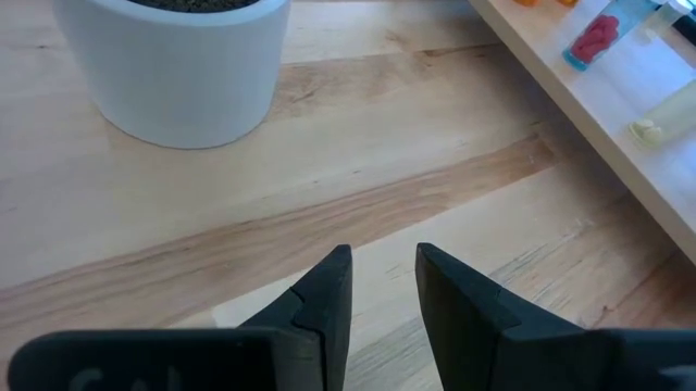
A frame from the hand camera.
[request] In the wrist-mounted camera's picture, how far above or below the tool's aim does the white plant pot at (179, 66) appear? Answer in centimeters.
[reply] up: 5.7 centimeters
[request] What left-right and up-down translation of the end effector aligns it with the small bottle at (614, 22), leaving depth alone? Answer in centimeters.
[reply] right: 16.6 centimeters and up: 8.7 centimeters
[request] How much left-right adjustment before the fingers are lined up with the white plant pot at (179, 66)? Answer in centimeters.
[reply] left: 7.4 centimeters
